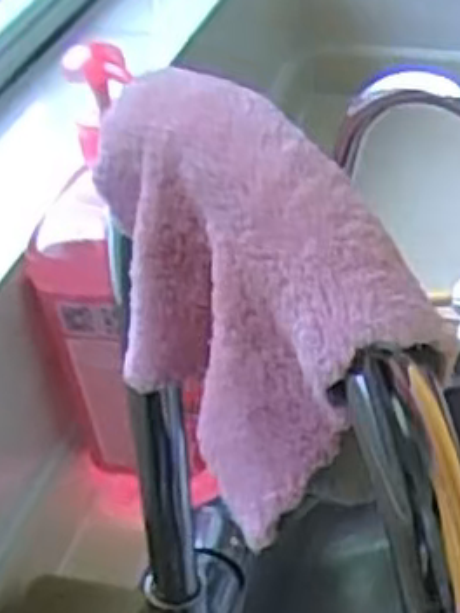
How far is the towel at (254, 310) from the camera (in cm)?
32.4
